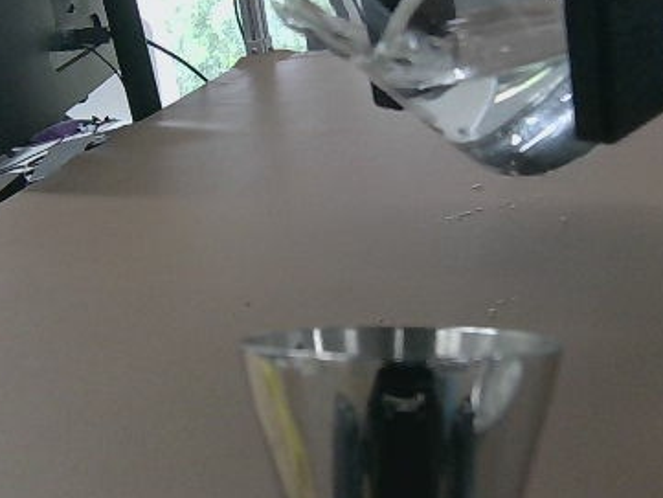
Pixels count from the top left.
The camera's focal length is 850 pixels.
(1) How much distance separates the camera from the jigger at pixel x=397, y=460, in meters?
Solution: 0.110 meters
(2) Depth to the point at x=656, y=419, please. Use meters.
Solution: 0.400 meters
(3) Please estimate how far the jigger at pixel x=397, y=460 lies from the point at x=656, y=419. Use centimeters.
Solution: 32.7 centimeters
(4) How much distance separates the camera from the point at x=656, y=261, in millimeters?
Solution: 540 millimeters
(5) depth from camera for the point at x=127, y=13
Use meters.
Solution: 1.046 meters
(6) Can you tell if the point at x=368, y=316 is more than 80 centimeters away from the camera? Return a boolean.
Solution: false
